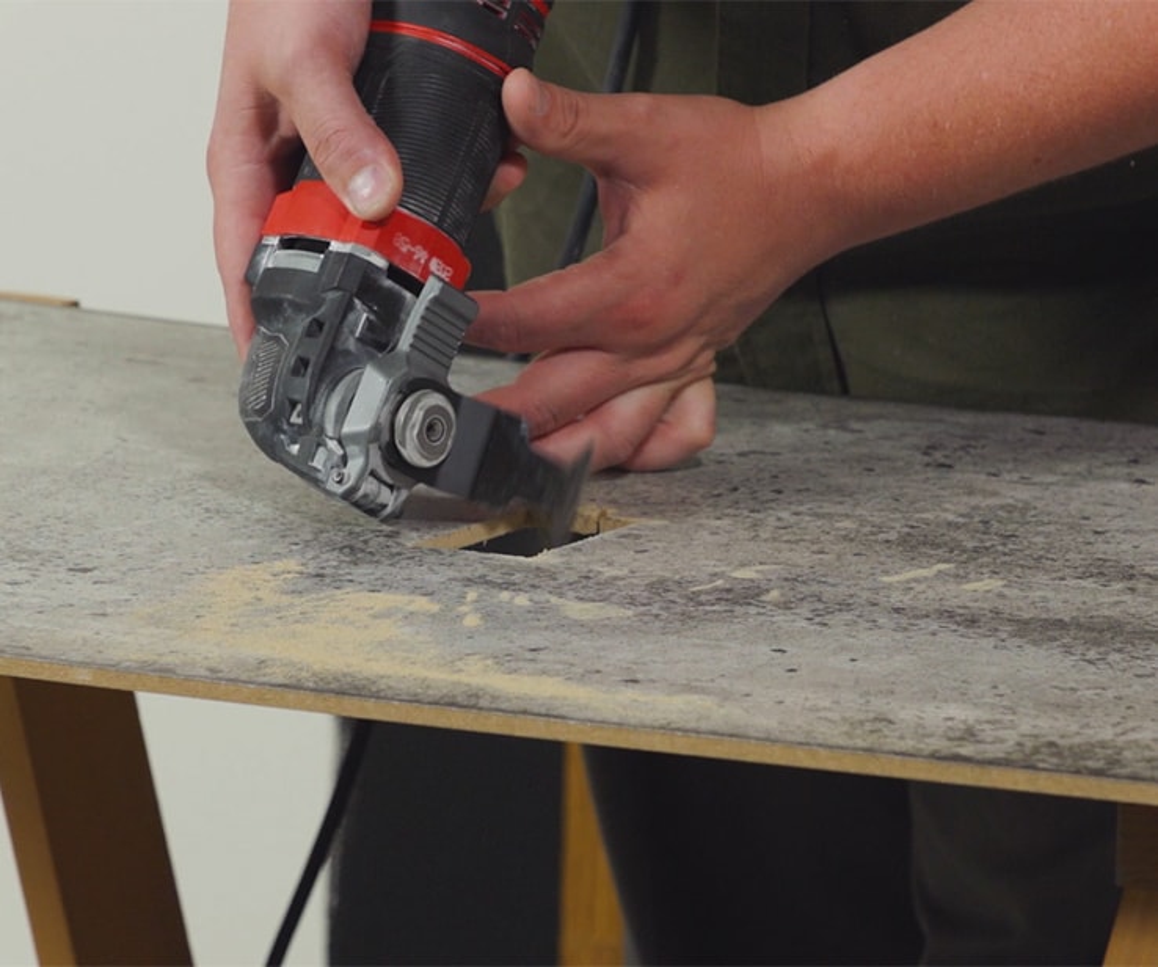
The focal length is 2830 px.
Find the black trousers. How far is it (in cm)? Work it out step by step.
Pixel: (713, 864)
Edge pixels: (342, 845), (1114, 889)
Size in the image = sqrt((1114 - 342)**2 + (889 - 845)**2) = 773 px
Physical size ~ 34.7 cm
Distance from the camera = focal length * physical size / size in the image = 2830 * 34.7 / 773 = 127.0 cm
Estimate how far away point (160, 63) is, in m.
1.449
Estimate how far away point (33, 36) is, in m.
1.454
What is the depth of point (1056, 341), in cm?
106.0
